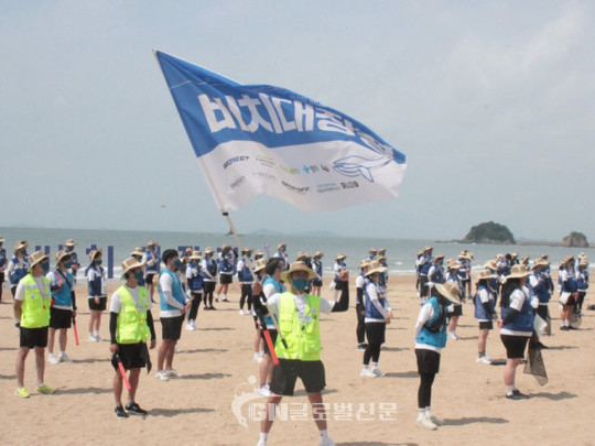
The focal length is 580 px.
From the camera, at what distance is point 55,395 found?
8.39 meters

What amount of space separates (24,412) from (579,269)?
1510cm

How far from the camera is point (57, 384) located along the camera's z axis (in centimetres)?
902

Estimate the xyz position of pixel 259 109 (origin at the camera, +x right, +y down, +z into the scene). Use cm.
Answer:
(-42, -127, 642)

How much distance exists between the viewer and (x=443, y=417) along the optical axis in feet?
25.2

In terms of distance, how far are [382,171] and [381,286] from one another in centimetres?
396

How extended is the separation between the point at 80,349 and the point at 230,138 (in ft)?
25.0

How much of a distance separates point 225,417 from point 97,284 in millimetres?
6039

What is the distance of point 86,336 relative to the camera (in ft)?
45.4

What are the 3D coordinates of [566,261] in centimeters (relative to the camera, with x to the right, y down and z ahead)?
(741, 106, 1583)

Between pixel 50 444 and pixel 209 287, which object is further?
pixel 209 287

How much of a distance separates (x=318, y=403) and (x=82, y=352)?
7181 millimetres

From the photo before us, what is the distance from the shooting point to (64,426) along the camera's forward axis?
23.2 feet

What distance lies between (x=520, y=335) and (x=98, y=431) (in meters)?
5.95

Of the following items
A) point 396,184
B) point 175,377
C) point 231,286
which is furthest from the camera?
point 231,286

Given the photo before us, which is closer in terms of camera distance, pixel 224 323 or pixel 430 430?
pixel 430 430

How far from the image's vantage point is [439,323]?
7055mm

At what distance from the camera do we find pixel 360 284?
1089 cm

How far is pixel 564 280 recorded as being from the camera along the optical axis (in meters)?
15.8

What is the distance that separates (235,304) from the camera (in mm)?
21813

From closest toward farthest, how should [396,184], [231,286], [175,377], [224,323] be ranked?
[396,184] < [175,377] < [224,323] < [231,286]

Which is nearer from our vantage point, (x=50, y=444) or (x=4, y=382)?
(x=50, y=444)

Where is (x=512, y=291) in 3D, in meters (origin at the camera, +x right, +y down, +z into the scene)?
(3.23, 1.02, 8.63)
